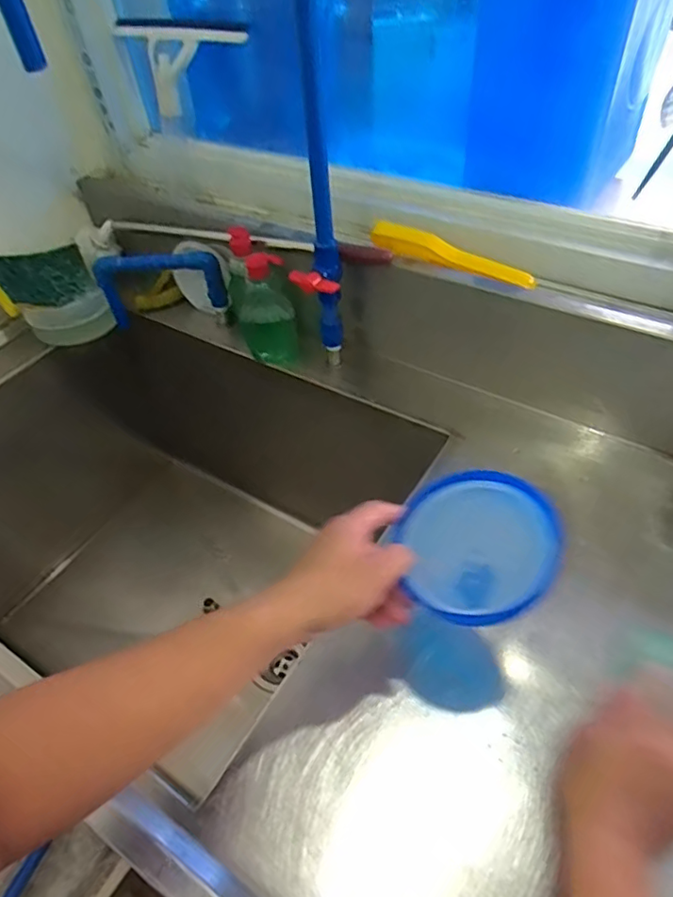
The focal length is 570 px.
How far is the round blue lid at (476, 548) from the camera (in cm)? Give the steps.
Edges: (388, 538), (564, 538)
Actual size ≈ 13.5 cm
Size in the image = 564 − 388 = 176 px
Depth = focal length × actual size ÷ size in the image = 570 × 13.5 ÷ 176 = 43.7 cm
